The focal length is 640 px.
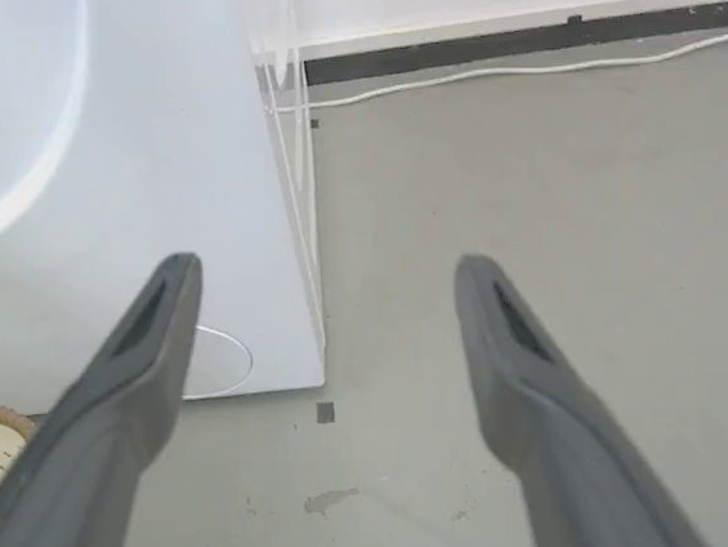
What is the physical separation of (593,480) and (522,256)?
2.082 feet

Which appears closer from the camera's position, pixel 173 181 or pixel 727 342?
pixel 173 181

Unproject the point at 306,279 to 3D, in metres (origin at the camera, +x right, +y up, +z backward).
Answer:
(-0.044, -0.003, -0.469)

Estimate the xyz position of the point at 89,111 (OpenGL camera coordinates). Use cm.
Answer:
(-15.1, 8.9, -33.1)

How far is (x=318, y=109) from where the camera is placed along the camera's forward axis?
2.928 feet

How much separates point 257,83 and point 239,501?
364mm

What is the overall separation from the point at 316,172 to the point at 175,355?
73.1 cm

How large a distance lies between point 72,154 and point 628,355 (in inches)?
19.87

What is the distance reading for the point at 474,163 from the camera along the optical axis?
789 mm

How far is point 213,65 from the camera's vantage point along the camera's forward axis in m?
0.32

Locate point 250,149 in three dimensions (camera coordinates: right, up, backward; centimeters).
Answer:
(-6.7, 7.3, -36.2)

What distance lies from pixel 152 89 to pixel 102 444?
291mm

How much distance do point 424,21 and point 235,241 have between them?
1.940 feet

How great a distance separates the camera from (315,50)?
0.89 meters

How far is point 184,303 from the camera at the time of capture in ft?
0.32

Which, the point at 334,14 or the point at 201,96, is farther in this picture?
the point at 334,14

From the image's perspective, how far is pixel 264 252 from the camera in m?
0.43

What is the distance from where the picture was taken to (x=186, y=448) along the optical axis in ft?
1.88

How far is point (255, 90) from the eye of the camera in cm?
33.4

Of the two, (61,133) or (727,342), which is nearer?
(61,133)

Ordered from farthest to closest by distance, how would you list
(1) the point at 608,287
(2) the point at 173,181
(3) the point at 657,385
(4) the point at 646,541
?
1. (1) the point at 608,287
2. (3) the point at 657,385
3. (2) the point at 173,181
4. (4) the point at 646,541

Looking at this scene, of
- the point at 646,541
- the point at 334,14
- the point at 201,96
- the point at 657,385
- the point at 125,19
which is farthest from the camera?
the point at 334,14

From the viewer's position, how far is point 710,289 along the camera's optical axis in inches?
25.42
